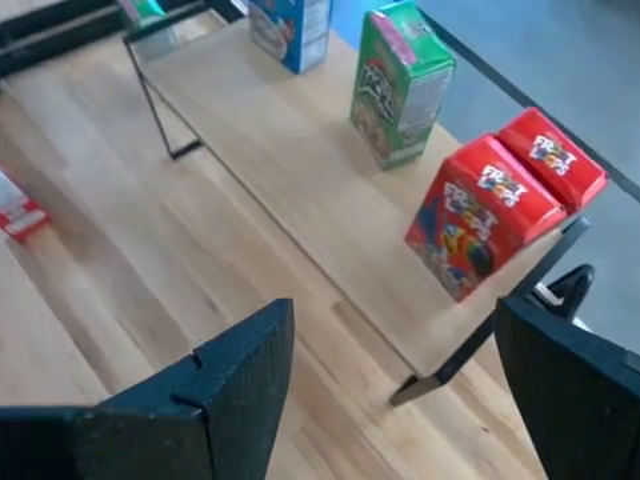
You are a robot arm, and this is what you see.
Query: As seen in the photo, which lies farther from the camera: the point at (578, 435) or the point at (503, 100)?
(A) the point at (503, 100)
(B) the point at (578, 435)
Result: A
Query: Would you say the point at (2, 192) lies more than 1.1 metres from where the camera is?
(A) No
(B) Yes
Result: A
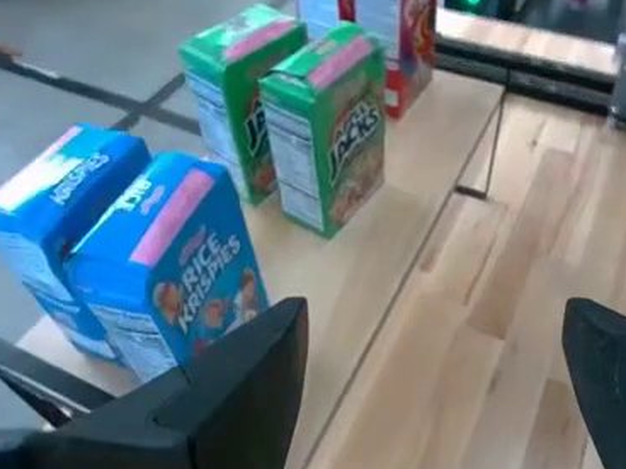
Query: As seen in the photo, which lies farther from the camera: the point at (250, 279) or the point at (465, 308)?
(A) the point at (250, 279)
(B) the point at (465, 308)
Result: B
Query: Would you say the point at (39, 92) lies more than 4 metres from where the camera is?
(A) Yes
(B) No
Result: B
